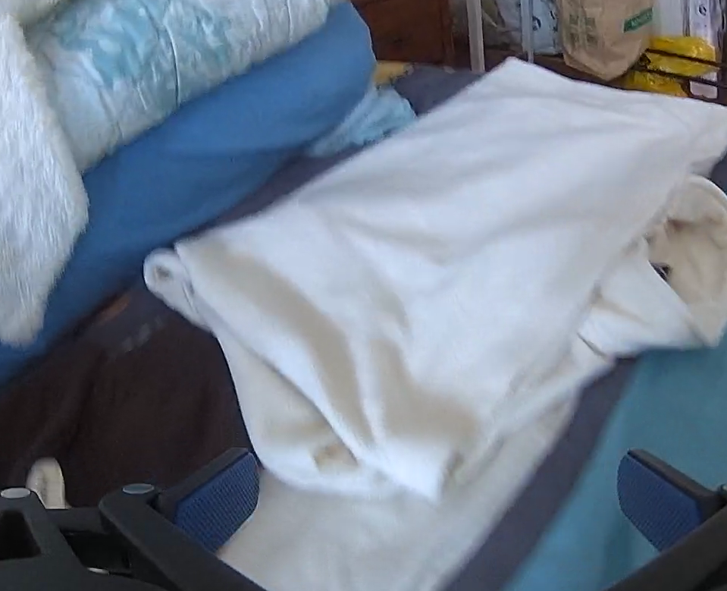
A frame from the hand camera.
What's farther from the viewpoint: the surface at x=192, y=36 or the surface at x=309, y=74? Probably the surface at x=309, y=74.
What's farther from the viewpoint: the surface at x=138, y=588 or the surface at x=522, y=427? Probably the surface at x=522, y=427.
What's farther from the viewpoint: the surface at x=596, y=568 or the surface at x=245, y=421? Probably the surface at x=245, y=421.
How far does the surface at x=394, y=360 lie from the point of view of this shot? Depth: 346 mm.
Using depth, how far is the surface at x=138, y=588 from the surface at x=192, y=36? Straight line: 439 mm.
